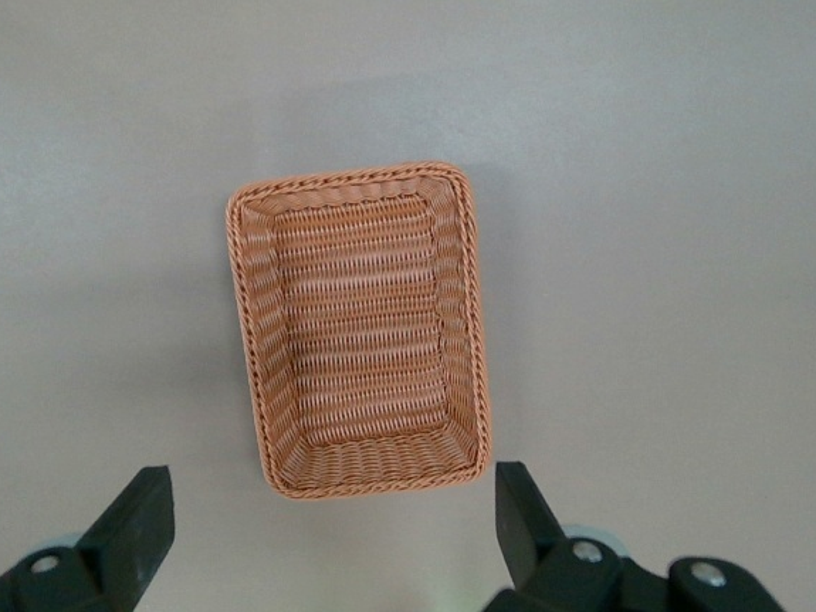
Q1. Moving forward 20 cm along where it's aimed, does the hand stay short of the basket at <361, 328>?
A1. yes

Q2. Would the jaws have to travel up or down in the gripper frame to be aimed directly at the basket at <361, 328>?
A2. down

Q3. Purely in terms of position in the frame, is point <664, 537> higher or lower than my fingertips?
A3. lower

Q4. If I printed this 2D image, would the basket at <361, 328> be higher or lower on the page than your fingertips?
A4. higher

